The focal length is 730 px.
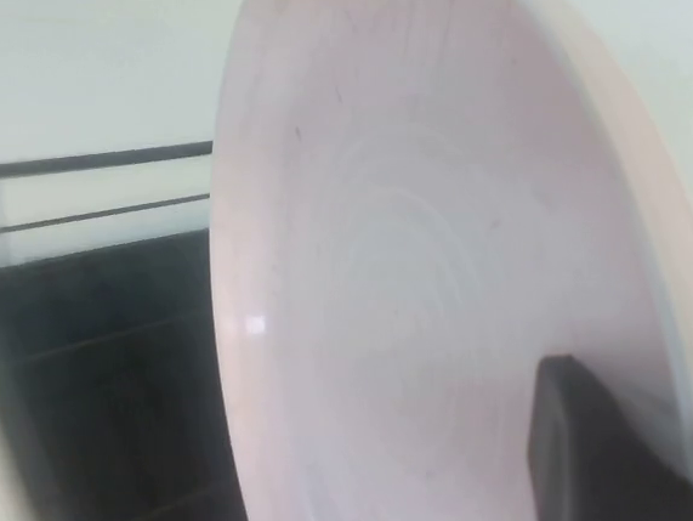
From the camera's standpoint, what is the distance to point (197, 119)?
681 millimetres

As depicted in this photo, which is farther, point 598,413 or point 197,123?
point 197,123

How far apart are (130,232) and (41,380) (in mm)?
146

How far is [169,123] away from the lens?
2.189ft

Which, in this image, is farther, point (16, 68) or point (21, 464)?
point (16, 68)

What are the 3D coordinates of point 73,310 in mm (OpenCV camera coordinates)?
(-197, 36, 529)

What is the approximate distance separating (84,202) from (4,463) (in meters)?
0.219

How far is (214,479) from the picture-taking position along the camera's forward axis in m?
0.484

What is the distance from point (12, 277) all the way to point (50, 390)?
0.097 metres

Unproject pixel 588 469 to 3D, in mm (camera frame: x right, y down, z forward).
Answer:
(26, 23, 80)

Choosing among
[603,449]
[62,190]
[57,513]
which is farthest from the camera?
[62,190]

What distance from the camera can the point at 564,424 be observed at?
92mm

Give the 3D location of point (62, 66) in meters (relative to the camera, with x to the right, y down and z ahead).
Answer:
(-0.256, -0.175, 0.665)

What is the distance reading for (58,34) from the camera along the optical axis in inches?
26.99

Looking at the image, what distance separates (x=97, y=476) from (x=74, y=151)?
28.3 centimetres

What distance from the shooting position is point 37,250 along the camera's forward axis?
0.553m

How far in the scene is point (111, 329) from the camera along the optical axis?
52.8 cm

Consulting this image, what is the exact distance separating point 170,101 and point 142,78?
0.035 m

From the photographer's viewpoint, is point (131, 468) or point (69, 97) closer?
point (131, 468)

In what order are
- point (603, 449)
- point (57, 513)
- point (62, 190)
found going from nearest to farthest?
1. point (603, 449)
2. point (57, 513)
3. point (62, 190)

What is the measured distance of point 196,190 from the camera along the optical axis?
0.631 meters

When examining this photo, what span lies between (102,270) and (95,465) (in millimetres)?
156

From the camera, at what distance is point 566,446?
8.7cm
